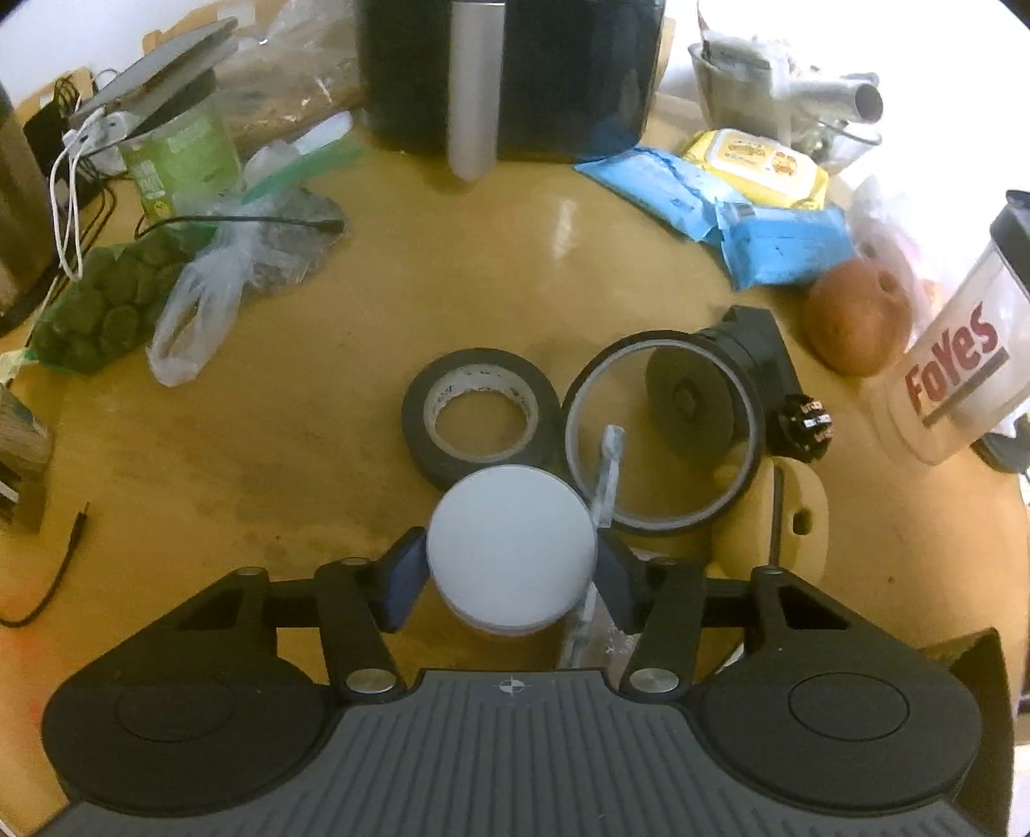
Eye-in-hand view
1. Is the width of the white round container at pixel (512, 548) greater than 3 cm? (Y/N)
Y
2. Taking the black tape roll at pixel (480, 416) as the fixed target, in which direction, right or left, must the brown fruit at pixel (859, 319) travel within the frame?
left
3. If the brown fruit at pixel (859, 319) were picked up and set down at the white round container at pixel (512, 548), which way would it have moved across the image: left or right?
left
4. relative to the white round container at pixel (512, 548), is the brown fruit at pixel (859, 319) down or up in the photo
up
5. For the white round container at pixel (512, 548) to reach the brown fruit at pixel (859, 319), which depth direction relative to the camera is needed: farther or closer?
farther
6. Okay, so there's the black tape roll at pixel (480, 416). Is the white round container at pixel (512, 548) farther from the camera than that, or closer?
closer
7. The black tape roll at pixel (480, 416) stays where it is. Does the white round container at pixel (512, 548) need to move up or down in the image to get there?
up
